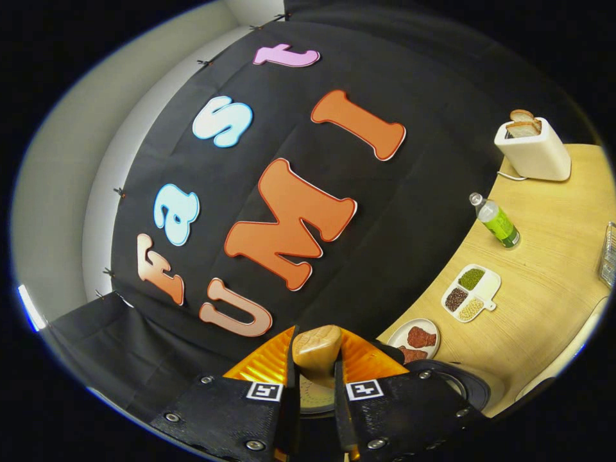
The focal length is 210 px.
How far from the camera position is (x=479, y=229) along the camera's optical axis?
19.90 inches

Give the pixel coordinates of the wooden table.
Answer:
(541,308)

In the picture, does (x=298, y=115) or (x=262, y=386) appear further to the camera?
(x=298, y=115)

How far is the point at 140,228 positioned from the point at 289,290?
0.719 m

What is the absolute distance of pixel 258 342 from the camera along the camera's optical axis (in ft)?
2.668

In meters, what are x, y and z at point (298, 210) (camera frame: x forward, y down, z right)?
(0.606, -0.070, -0.028)

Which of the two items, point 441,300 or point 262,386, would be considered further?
point 441,300

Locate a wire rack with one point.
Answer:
(608,257)

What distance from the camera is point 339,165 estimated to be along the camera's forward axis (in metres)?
0.576

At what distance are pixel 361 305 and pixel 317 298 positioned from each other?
159mm

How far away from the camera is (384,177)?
573 mm

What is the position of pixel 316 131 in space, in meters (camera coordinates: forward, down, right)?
(0.560, -0.346, 0.023)

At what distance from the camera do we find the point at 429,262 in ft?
2.006

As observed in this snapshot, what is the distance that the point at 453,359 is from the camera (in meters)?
0.303

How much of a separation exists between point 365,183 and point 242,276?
1.745 feet

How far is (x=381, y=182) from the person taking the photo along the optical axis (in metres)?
0.576

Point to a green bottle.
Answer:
(495, 221)

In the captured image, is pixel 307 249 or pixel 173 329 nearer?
pixel 307 249

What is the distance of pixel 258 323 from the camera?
2.424 feet

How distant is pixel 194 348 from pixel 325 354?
1.069 metres
